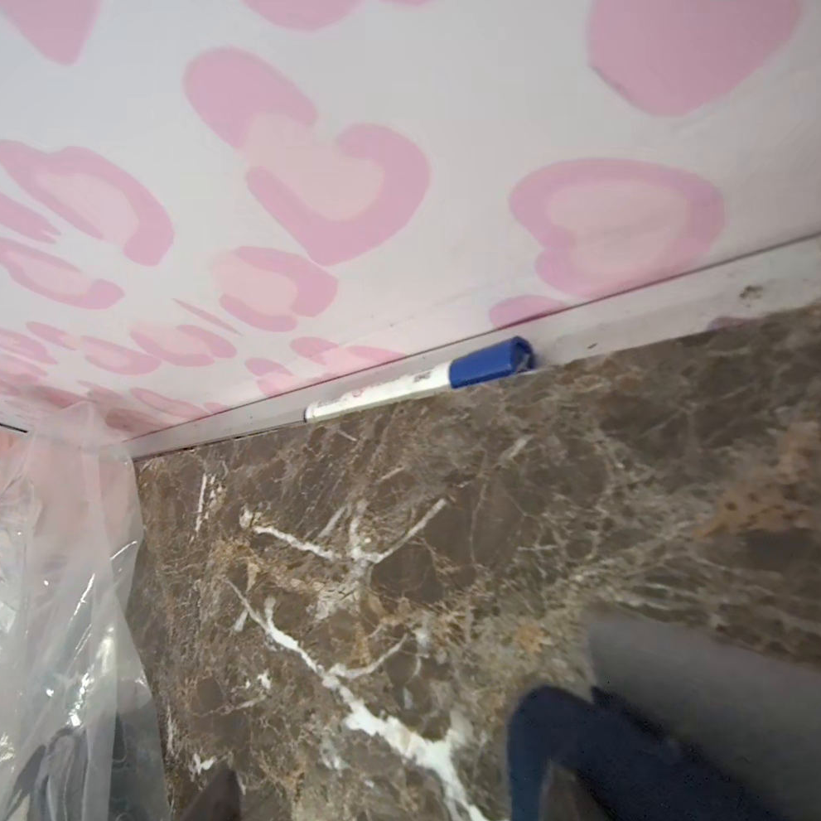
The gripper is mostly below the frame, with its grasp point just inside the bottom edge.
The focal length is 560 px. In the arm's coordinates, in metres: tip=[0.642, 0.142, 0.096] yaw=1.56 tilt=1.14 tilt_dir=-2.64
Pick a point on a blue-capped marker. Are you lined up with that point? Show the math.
Blue-capped marker: pixel (499, 361)
Spot straight below the gripper: (604, 798)
Offset right in the image ≈ -0.014 m
Offset up in the image ≈ 0.132 m
Image right, in the arm's axes = (cos(yaw), sin(yaw)) = (cos(1.56), sin(1.56)) = (0.011, 1.000)
Image up, in the arm's axes = (-sin(yaw), cos(yaw)) = (-1.000, 0.011)
Move = offset right · image right + offset up · image up = -0.014 · (0.011, 1.000) + 0.132 · (-1.000, 0.011) = (-0.132, -0.013) m
Target = tip + move = (0.642, 0.142) + (-0.132, -0.013) = (0.510, 0.129) m
Distance to move = √((-0.132)² + (-0.013)²) = 0.133 m
Lined up (within 0.02 m)? 0.133 ≥ 0.02, so no
